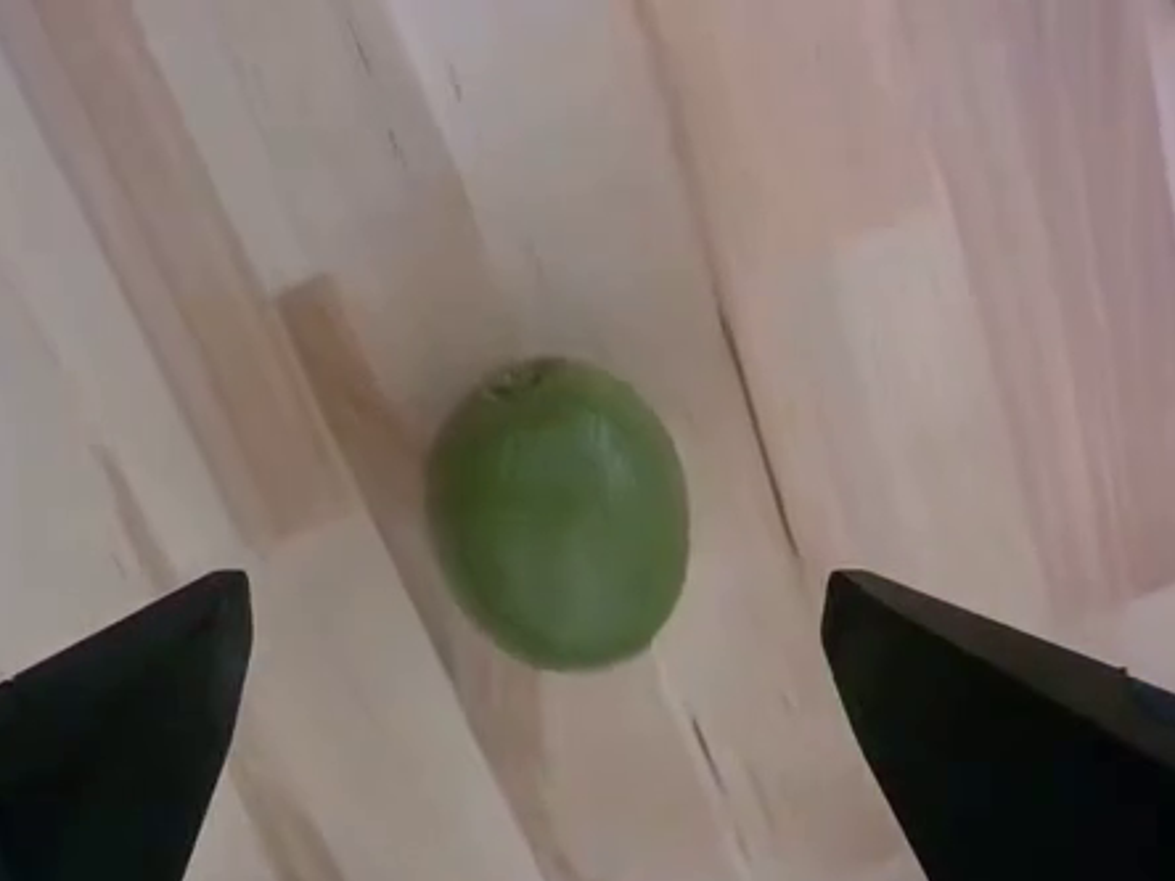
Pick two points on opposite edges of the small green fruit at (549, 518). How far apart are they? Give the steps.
True span ≈ 4.4 cm
Edges: (440, 551), (681, 479)
Span in pixels = √((681 − 440)² + (551 − 479)²) = 252 px
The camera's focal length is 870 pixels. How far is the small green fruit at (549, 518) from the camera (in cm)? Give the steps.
Depth = focal length × true span / span in pixels = 870 × 4.4 / 252 = 15.2 cm
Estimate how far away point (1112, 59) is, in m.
0.166
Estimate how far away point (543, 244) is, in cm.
17.3
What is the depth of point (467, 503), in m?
0.151
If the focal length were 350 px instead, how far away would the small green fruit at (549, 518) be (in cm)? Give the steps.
Depth = focal length × true span / span in pixels = 350 × 4.4 / 252 = 6.1 cm
